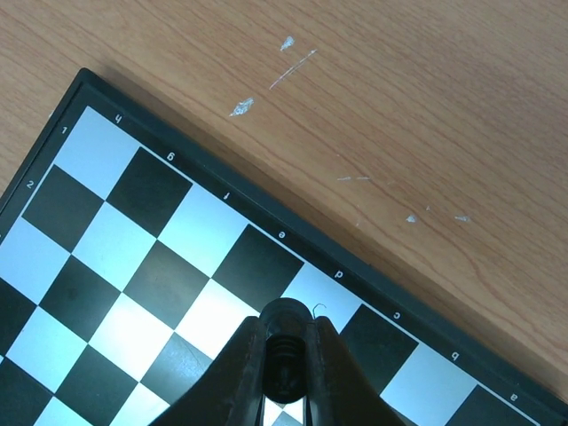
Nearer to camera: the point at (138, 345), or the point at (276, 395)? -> the point at (276, 395)
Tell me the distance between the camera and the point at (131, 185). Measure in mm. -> 164 millimetres
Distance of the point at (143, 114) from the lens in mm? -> 164 millimetres
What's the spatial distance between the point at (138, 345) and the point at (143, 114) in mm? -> 111 millimetres
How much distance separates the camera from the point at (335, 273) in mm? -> 158 millimetres
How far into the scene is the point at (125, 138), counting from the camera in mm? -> 163 millimetres
